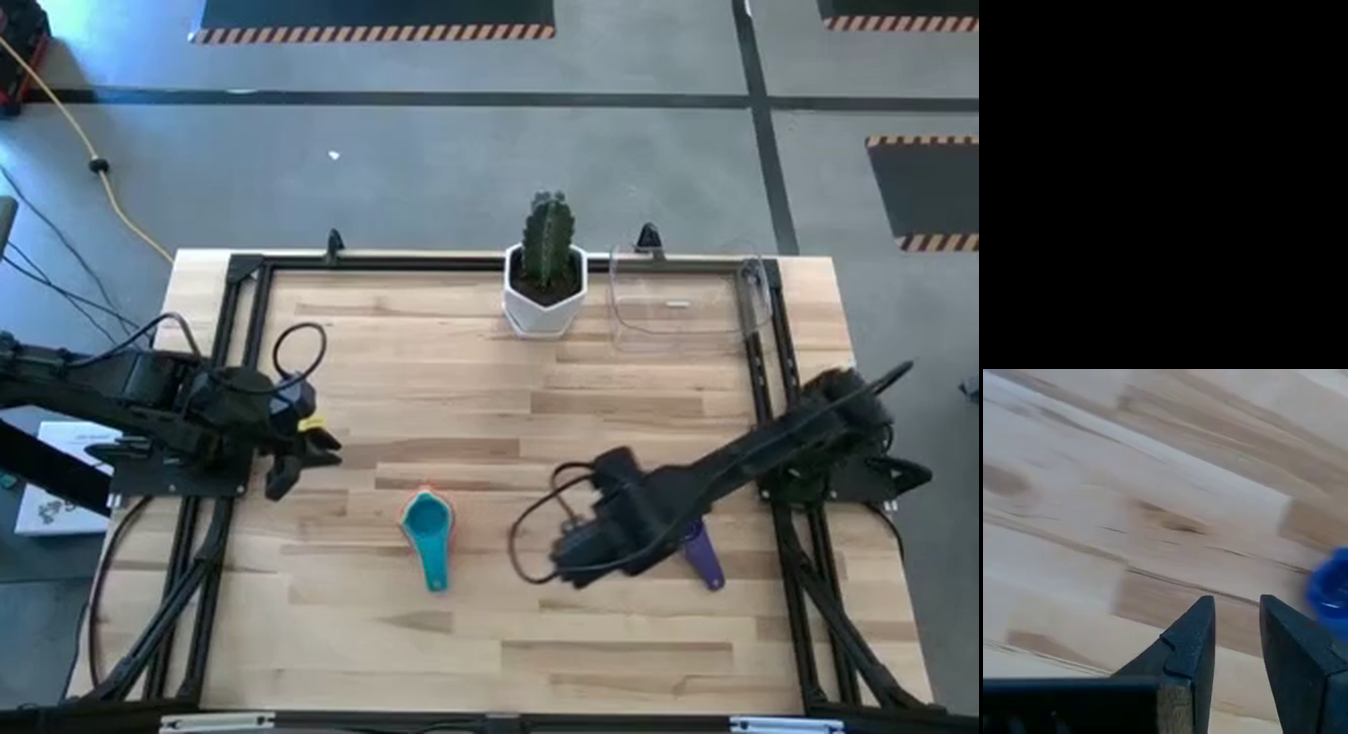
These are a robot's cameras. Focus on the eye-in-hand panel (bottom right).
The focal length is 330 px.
In the pointing direction, the distance still to close between the jaws and the cup located at column 1340, row 586 is 14.0 centimetres.
Relative to my fingers, the cup located at column 1340, row 586 is on my right.
